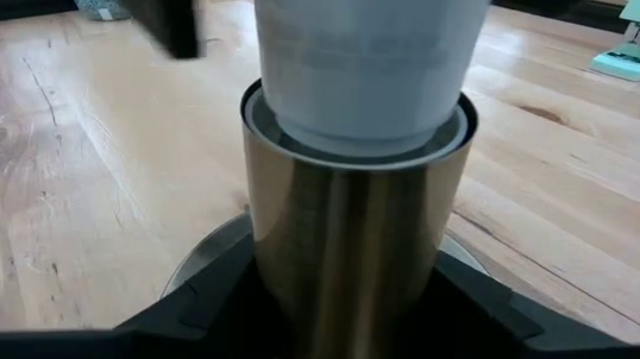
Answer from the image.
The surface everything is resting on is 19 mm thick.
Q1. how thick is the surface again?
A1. It's 19 mm thick.

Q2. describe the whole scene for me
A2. A white, tapered cup-like object sits at the mouth of a shiny gold metal cylinder, with a round silver base or plate behind it. Black gripper parts show at the bottom and top left, all over a light wooden surface. A teal speckled object and a mint-green one are partly visible in the top corners.

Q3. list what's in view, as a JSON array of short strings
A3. ["white cup-like object", "gold metallic cylinder", "round silver metal base or plate", "black gripper parts", "light wooden surface", "teal speckled object", "mint-green object"]

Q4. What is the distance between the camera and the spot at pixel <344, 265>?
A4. 6.7 centimeters

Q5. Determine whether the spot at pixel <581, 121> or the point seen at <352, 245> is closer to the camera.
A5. the point seen at <352, 245>

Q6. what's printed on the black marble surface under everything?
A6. it's light wood, not black marble

